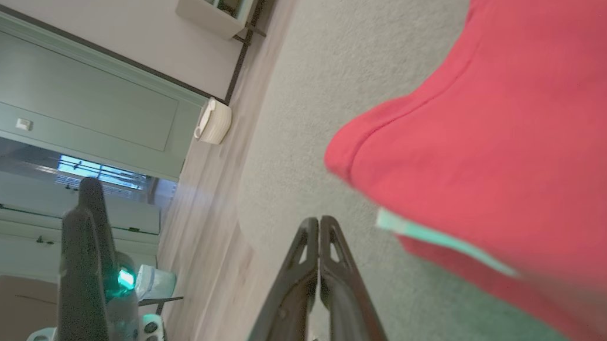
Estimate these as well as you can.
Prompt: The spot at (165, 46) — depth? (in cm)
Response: 187

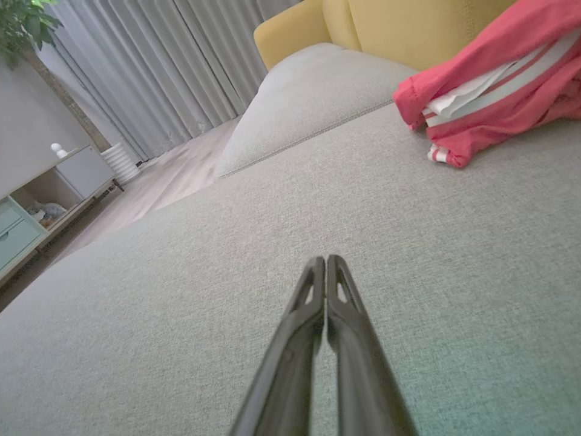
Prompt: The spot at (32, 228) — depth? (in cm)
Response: 211

